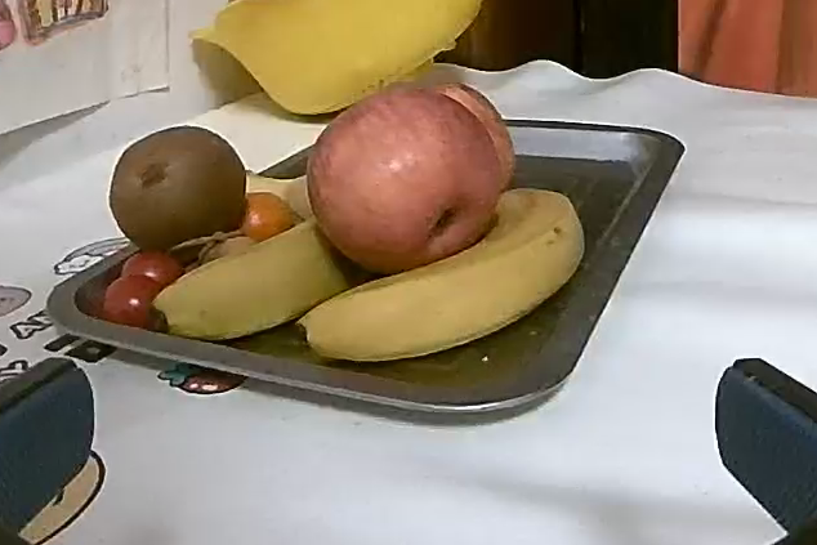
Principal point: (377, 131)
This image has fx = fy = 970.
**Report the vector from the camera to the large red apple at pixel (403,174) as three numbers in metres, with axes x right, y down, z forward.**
(0.001, 0.014, 0.325)

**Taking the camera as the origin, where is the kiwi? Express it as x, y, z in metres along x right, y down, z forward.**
(-0.085, 0.020, 0.368)

